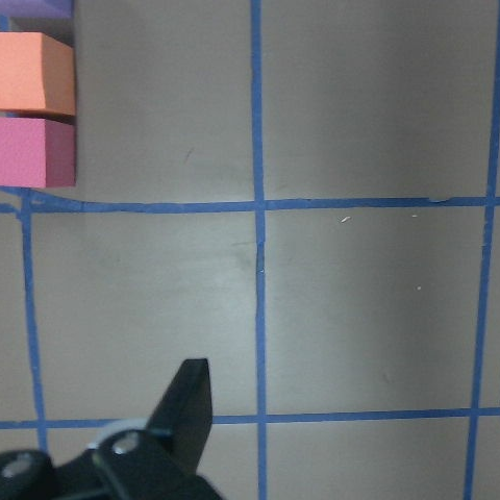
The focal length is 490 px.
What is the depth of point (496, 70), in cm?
48.5
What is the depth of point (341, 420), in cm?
54.7
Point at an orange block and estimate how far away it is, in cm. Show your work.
Location: (26, 68)
Endpoints: (27, 32), (27, 111)
Apparent size = 111 - 32 = 79 px
Actual size ≈ 6.5 cm
Depth = focal length · actual size / apparent size = 490 · 6.5 / 79 = 40.3 cm
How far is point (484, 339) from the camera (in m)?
0.537
